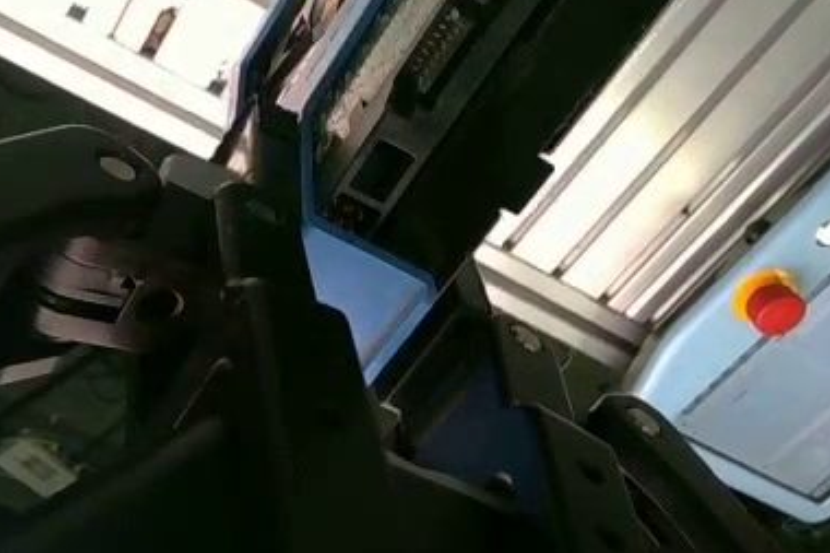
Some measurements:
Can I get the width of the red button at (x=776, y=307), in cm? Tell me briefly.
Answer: In reality, the red button at (x=776, y=307) is 3.0 cm wide.
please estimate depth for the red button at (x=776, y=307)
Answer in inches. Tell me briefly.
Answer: The red button at (x=776, y=307) sits 18.8 in from the camera.
